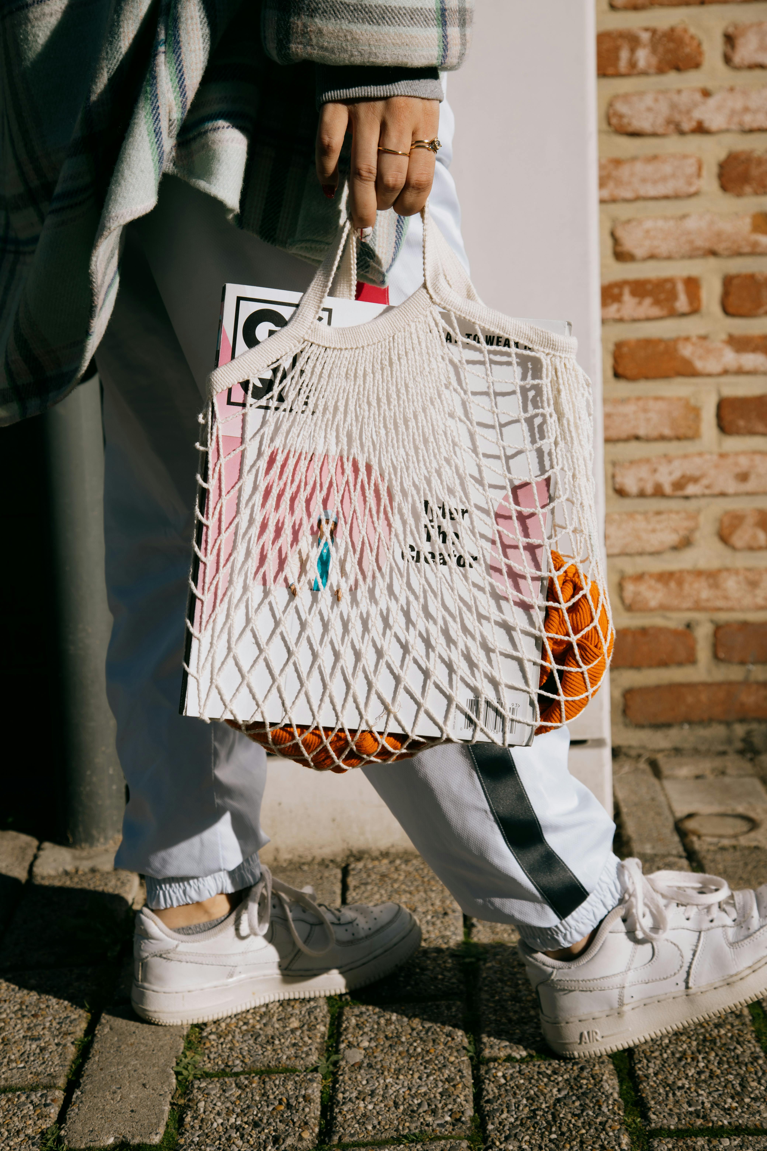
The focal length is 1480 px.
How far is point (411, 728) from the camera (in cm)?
105.3
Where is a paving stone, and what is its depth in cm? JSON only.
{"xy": [401, 1073], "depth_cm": 126.2}
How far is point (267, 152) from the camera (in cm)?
110.0
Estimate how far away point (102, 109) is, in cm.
106.8
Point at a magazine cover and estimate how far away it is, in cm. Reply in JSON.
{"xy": [343, 516], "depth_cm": 105.3}
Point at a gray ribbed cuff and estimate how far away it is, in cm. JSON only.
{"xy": [375, 83], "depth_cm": 102.1}
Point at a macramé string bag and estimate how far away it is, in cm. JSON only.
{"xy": [395, 527], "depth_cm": 105.0}
